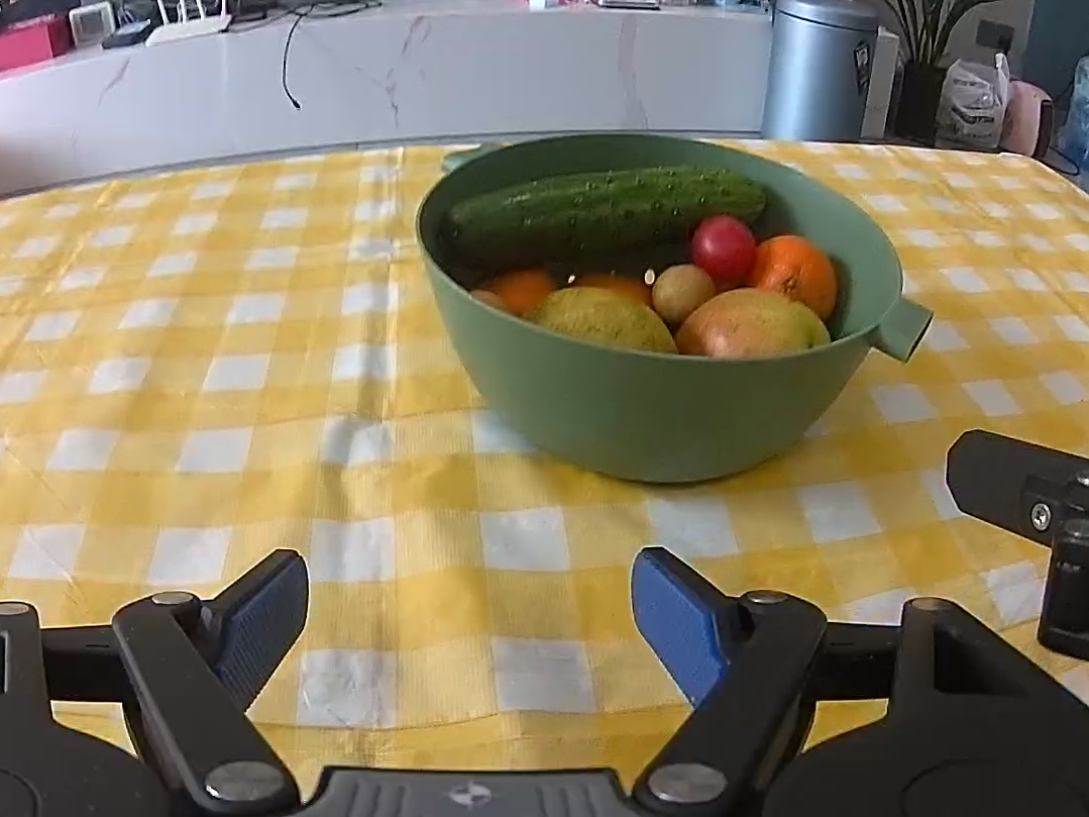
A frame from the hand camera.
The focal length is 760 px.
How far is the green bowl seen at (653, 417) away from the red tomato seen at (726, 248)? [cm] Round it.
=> 11 centimetres
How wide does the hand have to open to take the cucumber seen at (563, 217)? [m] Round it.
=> 0.04 metres
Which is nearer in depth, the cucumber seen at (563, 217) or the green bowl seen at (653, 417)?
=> The green bowl
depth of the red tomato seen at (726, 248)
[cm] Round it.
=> 31 centimetres
